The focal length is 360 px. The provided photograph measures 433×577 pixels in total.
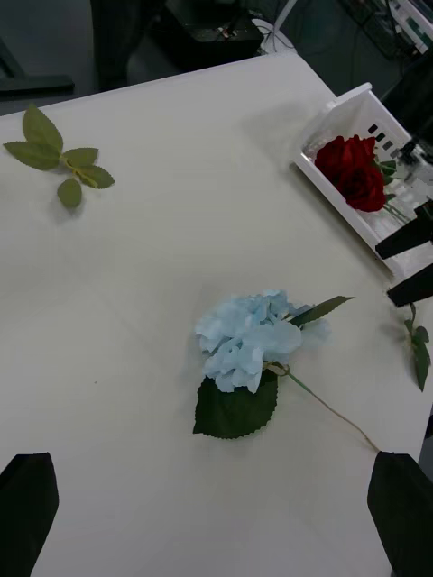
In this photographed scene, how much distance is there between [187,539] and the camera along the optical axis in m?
0.331

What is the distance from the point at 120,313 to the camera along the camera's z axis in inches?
15.46

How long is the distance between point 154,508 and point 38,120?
464mm

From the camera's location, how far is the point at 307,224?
0.632 metres

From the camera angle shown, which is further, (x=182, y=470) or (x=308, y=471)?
(x=308, y=471)

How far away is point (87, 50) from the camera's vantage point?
1.774m

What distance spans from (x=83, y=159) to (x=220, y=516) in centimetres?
44.0

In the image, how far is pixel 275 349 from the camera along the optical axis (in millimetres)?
363

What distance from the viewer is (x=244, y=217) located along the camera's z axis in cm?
55.9

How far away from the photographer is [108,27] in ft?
5.021

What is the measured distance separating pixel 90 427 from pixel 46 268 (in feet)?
0.559

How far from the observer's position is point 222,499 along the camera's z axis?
36.2 centimetres

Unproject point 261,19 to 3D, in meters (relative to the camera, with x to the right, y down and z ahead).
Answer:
(0.339, -1.970, 2.551)

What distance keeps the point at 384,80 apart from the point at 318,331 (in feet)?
12.912

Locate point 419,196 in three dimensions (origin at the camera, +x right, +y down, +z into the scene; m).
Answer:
(0.468, -0.211, 0.804)

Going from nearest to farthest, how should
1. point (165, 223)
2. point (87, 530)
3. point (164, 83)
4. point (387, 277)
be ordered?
point (87, 530), point (165, 223), point (164, 83), point (387, 277)

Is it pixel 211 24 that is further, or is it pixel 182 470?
pixel 211 24

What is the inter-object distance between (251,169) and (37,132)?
0.339 m

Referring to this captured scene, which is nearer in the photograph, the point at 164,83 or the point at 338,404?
the point at 338,404

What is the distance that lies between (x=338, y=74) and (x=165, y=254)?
328.7 centimetres

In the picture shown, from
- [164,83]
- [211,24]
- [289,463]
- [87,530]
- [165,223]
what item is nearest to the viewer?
[87,530]

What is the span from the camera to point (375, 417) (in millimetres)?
518

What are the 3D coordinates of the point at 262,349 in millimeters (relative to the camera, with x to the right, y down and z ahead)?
(48, 62, 362)
